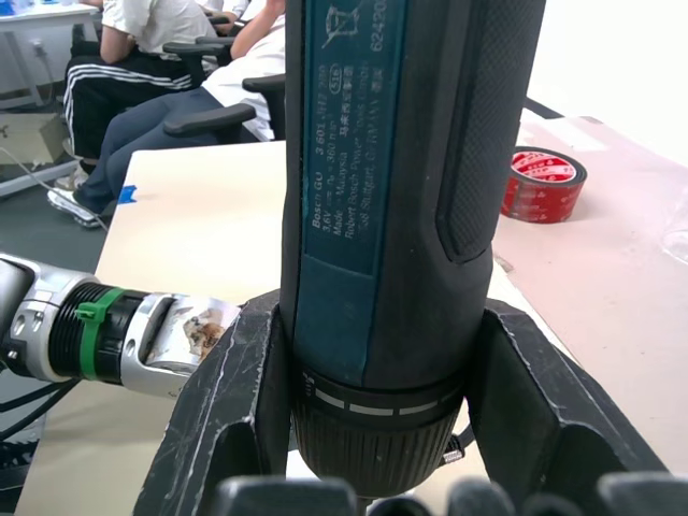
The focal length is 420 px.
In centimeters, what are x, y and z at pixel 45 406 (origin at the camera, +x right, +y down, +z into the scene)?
(-19.2, 9.8, 26.4)

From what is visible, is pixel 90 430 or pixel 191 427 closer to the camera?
pixel 191 427

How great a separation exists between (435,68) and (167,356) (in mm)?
210

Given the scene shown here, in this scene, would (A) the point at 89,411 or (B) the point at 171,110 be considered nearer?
(A) the point at 89,411

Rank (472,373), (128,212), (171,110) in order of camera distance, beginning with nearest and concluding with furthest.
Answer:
1. (472,373)
2. (128,212)
3. (171,110)

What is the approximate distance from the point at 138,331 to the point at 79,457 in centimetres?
10.8

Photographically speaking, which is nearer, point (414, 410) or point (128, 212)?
point (414, 410)

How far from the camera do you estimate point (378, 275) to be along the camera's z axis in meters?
0.061

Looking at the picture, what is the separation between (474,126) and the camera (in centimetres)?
5.7

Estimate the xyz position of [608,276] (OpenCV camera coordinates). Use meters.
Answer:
(0.257, 0.023, 0.413)

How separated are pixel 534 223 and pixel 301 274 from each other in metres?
0.474

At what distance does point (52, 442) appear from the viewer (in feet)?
0.854

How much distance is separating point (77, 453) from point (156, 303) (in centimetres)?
11.8

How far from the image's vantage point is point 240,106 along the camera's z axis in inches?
41.98

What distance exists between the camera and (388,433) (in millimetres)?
75

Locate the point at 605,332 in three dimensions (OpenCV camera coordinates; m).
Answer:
(0.217, 0.067, 0.353)

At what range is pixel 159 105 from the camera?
4.588 feet

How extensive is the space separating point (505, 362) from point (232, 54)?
65.29 inches

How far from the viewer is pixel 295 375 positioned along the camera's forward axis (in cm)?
7.9

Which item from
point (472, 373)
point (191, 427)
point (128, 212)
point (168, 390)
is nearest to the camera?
point (191, 427)

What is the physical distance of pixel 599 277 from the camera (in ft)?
1.353

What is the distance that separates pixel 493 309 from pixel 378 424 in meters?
0.030

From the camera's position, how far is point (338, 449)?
8.1cm
